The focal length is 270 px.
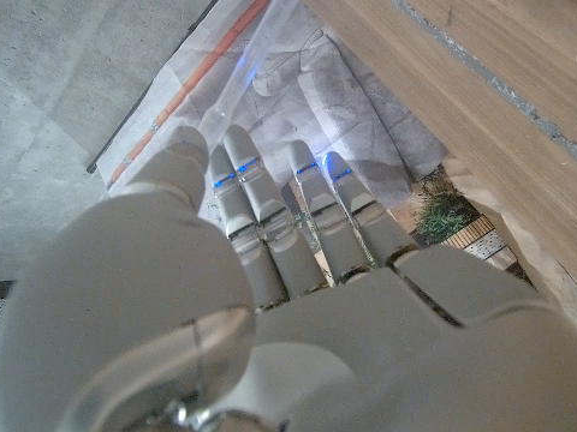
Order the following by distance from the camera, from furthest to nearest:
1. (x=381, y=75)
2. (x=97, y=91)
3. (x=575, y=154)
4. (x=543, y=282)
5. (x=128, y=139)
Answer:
(x=128, y=139), (x=97, y=91), (x=381, y=75), (x=543, y=282), (x=575, y=154)

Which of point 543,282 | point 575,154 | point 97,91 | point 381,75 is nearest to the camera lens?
point 575,154

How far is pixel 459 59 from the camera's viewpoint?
0.901 feet

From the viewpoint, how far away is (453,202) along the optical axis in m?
0.473

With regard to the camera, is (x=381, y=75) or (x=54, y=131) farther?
(x=54, y=131)

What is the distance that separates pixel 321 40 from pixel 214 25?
0.363 m

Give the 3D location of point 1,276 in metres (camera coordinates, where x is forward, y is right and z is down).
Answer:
(1.256, -1.231, 0.243)

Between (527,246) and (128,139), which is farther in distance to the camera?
(128,139)

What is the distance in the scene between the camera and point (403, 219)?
498 mm

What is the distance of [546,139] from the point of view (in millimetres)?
238

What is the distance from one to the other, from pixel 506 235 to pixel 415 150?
21.5cm

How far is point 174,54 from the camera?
88.6 cm

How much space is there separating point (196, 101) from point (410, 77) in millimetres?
625

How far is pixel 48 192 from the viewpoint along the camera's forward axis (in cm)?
106.6

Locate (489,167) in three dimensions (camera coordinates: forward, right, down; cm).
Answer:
(38.6, 30.4, -6.7)

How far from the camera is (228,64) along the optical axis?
0.780 metres

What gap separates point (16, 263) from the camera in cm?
124.9

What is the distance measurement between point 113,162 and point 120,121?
5.27 inches

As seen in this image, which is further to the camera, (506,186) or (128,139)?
(128,139)

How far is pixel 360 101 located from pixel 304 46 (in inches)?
8.25

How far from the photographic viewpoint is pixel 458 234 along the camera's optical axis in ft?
1.502

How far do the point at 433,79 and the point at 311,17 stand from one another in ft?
1.460

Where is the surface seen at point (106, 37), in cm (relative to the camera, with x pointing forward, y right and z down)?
(79.3, -49.8, -45.2)
